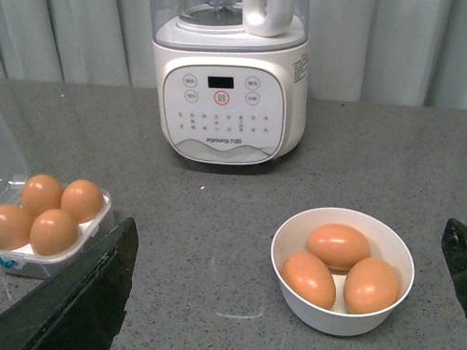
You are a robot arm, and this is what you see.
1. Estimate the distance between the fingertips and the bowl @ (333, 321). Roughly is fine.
0.23 meters, roughly.
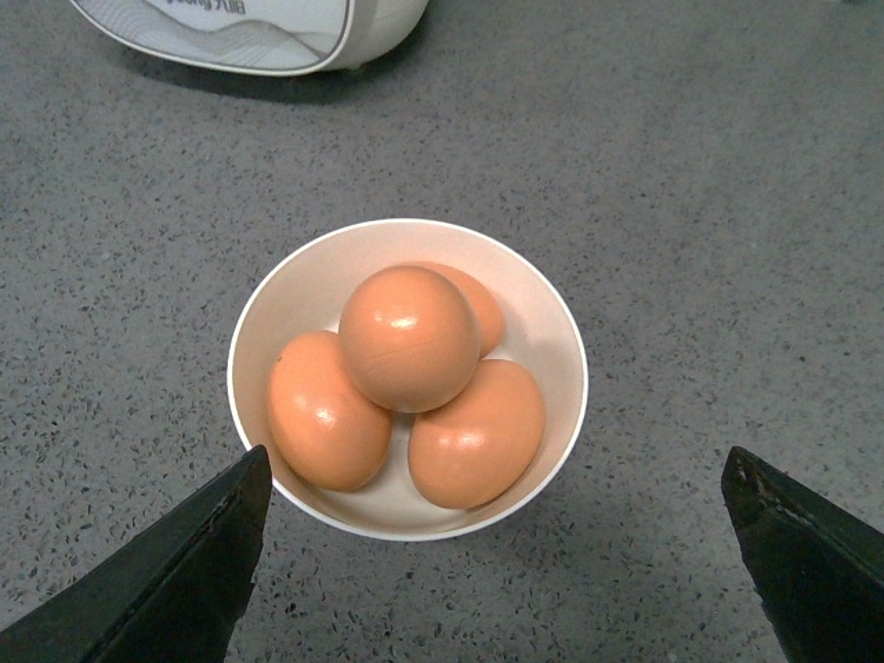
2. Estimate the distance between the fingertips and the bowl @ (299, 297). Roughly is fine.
0.13 meters, roughly.
